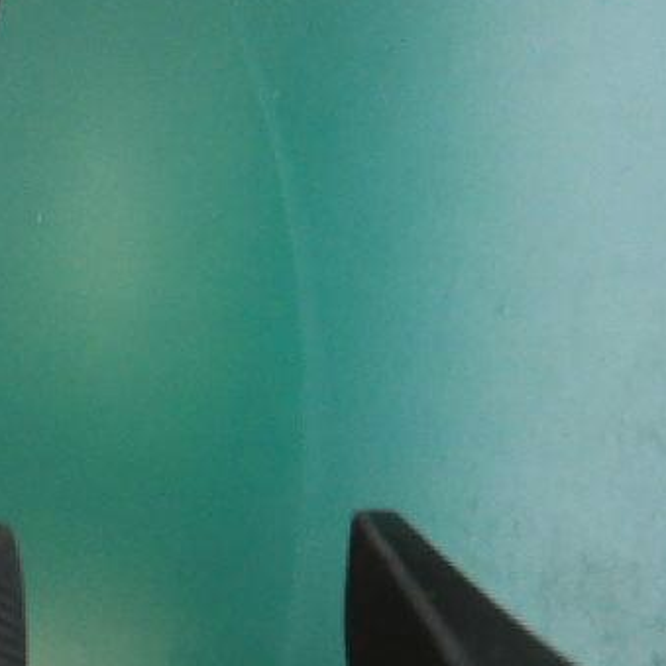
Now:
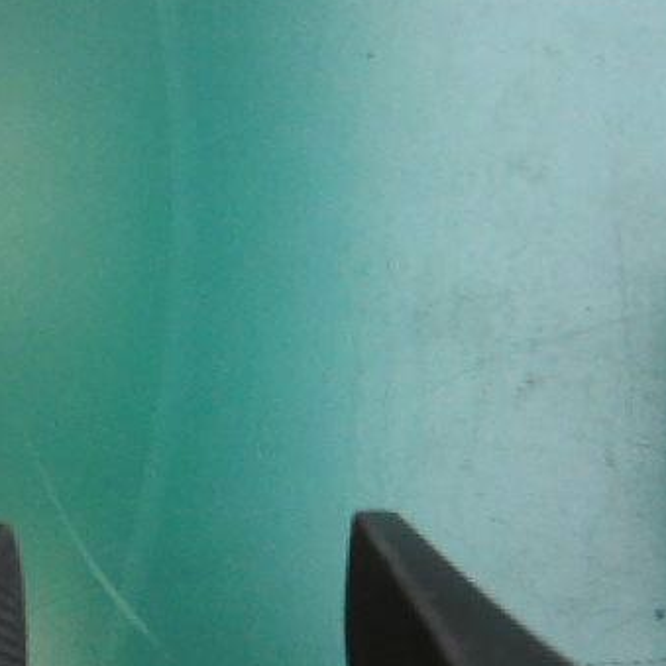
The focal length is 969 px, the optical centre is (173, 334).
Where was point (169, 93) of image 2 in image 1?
[305, 332]
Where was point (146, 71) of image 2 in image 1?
[283, 309]
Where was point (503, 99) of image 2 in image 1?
[634, 363]
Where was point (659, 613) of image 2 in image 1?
out of view
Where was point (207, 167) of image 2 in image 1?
[339, 410]
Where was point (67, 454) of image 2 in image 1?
out of view
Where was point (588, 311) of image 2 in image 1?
out of view
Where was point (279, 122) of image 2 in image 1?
[410, 370]
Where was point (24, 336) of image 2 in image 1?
[161, 567]
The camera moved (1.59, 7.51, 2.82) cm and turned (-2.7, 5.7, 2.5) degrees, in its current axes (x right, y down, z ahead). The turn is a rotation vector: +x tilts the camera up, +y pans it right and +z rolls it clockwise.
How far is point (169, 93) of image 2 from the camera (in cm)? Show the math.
In image 1: (305, 332)
Lens distortion: small
Corrected for the turn = (305, 332) rotated by (2.7, -5.7, -2.5) degrees = (207, 283)
Shift in y = 283 − 93 = 190 px
Pixels from centre = 283 − 334 = -51 px
Depth = (focal length × move down − pixels from centre × move ahead) / shift = (969 × 7.51 − (-51) × 2.82) / 190 = (7277.19 − (-143.82)) / 190 = 7421.01 / 190 = 39.1 cm
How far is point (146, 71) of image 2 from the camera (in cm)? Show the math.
In image 1: (283, 309)
Lens distortion: small
Corrected for the turn = (283, 309) rotated by (2.7, -5.7, -2.5) degrees = (184, 261)
Shift in y = 261 − 71 = 190 px
Pixels from centre = 261 − 334 = -73 px
Depth = (focal length × move down − pixels from centre × move ahead) / shift = (969 × 7.51 − (-73) × 2.82) / 190 = (7277.19 − (-205.86)) / 190 = 7483.05 / 190 = 39.4 cm
